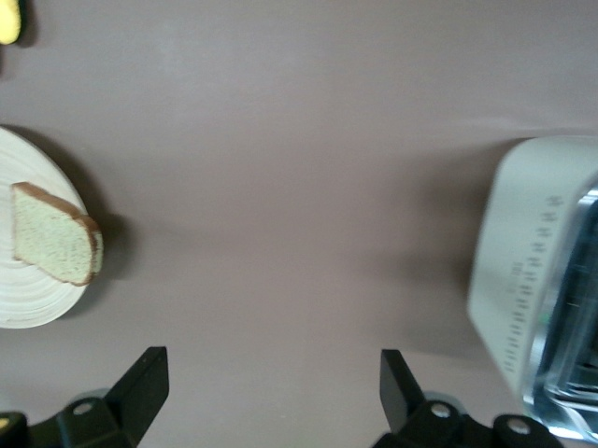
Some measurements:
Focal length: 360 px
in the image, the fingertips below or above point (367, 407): above
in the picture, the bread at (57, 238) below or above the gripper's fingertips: above
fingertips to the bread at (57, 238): 42.7 centimeters
